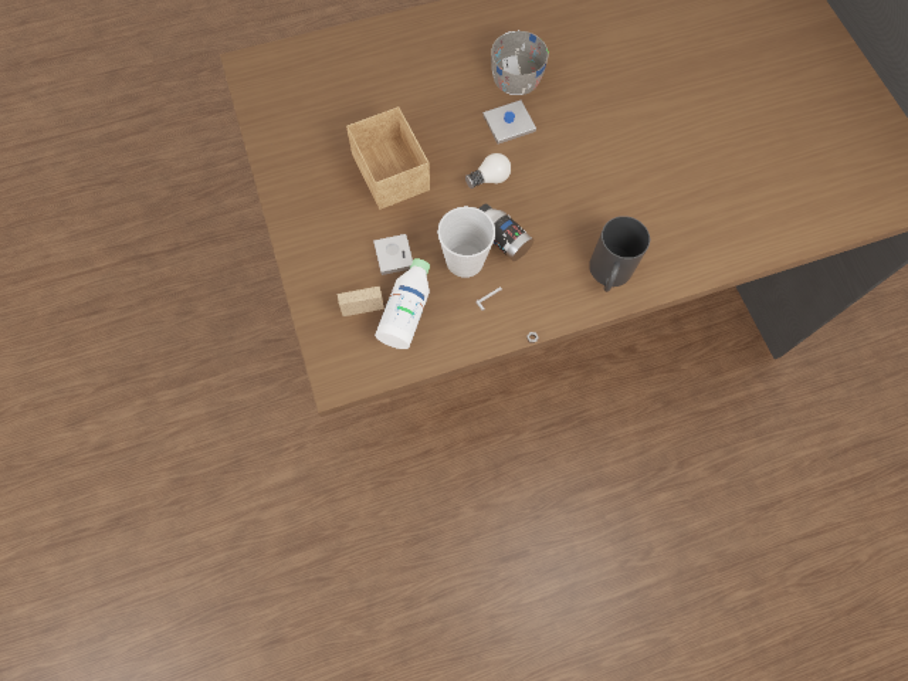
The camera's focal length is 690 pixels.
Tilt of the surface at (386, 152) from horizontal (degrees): 0 deg
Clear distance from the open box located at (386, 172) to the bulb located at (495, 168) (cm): 6.3 cm
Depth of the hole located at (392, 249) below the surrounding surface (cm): 0.8 cm
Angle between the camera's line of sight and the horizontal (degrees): 69 deg
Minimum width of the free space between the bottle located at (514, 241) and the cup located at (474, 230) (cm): 1.6 cm
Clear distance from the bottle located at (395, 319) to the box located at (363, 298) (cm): 0.9 cm
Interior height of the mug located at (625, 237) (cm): 9.5 cm
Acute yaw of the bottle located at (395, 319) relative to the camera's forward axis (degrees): 16 deg
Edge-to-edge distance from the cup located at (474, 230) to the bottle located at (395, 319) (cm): 2.8 cm
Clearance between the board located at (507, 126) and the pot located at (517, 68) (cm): 1.6 cm
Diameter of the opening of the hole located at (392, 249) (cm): 2.3 cm
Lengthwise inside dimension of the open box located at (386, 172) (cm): 12.4 cm
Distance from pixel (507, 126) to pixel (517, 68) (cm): 14.0 cm
